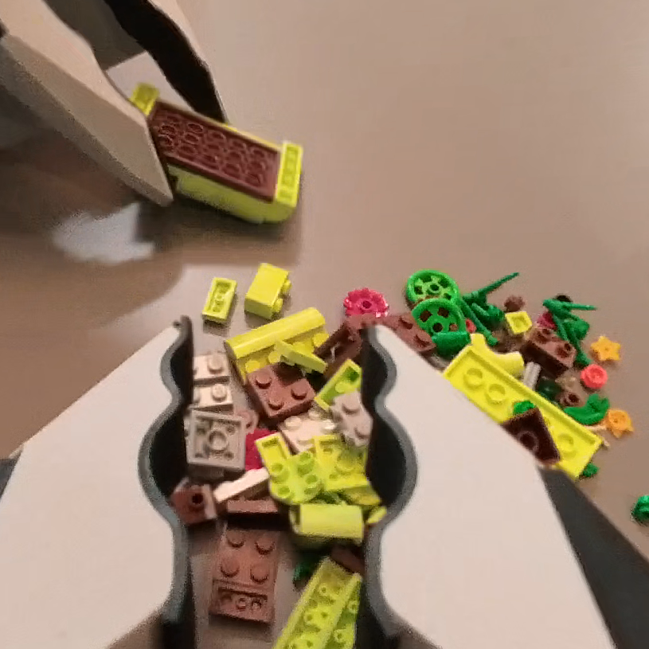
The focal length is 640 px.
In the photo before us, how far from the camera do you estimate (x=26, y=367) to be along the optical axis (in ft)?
0.631

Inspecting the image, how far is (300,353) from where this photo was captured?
0.188 meters

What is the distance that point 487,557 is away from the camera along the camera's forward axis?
0.253 ft

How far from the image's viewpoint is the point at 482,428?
0.101 m

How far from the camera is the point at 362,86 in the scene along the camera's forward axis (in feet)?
0.957

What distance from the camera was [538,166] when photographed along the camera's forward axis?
0.277m
